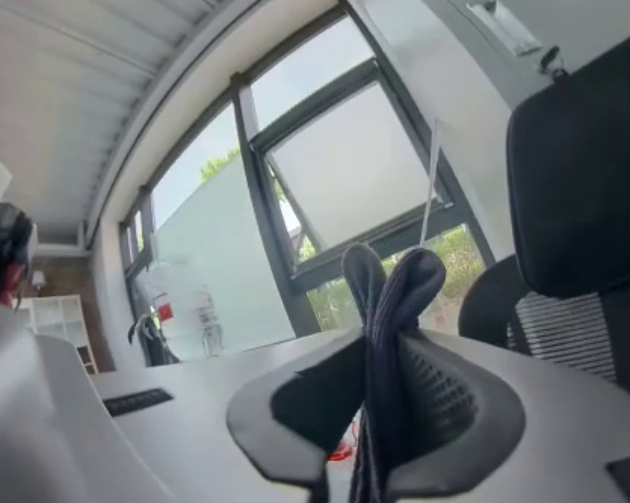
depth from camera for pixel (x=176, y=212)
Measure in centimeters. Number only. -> 202.7
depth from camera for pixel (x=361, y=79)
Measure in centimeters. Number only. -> 97.4
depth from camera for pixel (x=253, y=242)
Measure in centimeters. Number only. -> 147.1
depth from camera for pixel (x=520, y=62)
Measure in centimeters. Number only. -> 12.5
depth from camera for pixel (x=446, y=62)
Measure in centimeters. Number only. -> 22.7
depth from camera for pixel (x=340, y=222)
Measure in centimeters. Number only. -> 123.7
